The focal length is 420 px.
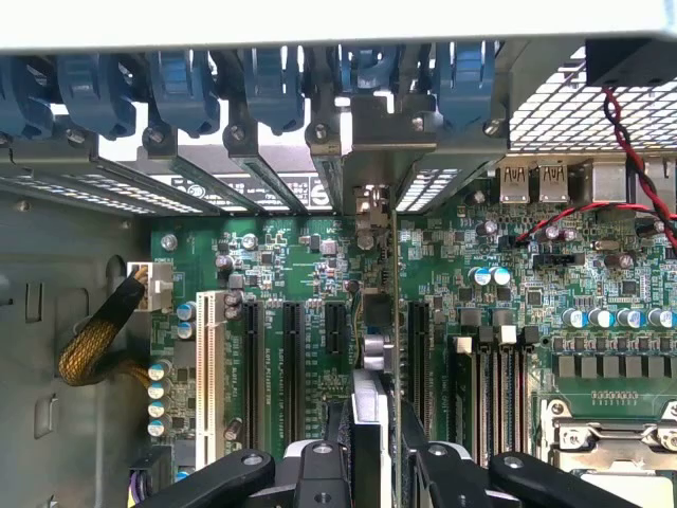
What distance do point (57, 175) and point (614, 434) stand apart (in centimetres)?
25.1

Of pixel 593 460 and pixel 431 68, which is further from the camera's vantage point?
pixel 593 460

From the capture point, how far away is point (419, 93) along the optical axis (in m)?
0.098

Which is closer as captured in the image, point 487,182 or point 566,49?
point 566,49

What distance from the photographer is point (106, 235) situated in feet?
0.621

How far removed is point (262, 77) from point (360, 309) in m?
0.138

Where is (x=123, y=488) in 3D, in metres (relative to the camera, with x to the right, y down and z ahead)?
(-0.102, 0.109, 0.196)

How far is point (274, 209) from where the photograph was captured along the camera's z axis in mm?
202

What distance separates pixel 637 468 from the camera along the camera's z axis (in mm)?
194

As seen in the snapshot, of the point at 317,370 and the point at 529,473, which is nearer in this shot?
the point at 529,473

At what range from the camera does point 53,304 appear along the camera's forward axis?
6.18 inches

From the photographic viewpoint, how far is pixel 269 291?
211 millimetres

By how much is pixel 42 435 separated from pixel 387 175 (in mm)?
155

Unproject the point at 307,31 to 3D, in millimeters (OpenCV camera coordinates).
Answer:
(-4, -33, 59)

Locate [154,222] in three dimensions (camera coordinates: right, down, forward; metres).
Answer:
(-0.094, -0.019, 0.214)

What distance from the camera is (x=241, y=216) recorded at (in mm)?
213

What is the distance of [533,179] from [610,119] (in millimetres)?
107

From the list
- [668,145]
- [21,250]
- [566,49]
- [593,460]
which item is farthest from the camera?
[593,460]

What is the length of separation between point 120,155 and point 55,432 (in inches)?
4.60

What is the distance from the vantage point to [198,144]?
0.104 meters

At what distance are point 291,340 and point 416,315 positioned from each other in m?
0.063

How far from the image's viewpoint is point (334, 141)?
0.101m

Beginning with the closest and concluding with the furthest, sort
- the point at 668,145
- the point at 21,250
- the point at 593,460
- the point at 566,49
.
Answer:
the point at 566,49, the point at 21,250, the point at 668,145, the point at 593,460
